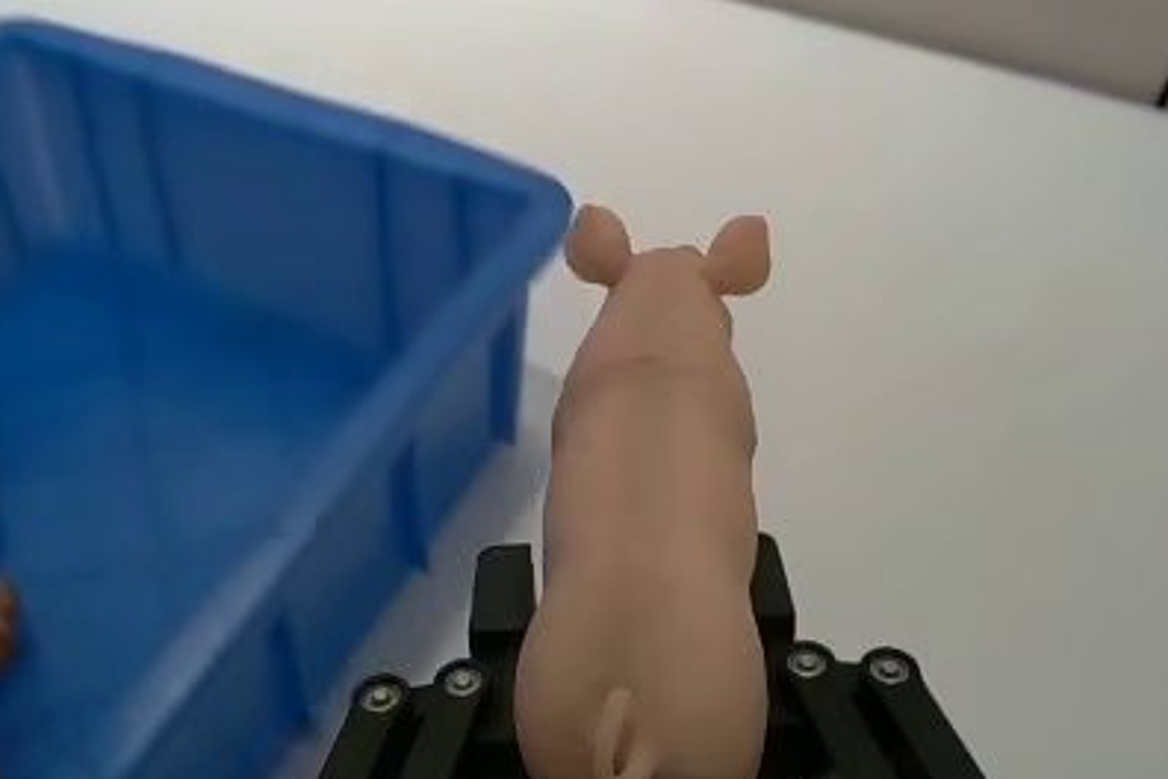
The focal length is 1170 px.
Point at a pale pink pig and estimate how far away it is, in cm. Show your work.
Pixel: (650, 429)
Opposite edges: (546, 507), (755, 519)
Size in pixels = sqrt((755 - 546)**2 + (519 - 507)**2) = 209 px
Actual size ~ 2.7 cm
Distance = focal length * actual size / size in pixels = 1170 * 2.7 / 209 = 15.1 cm
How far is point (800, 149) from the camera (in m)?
0.433
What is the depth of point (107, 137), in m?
0.325
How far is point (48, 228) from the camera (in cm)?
34.8
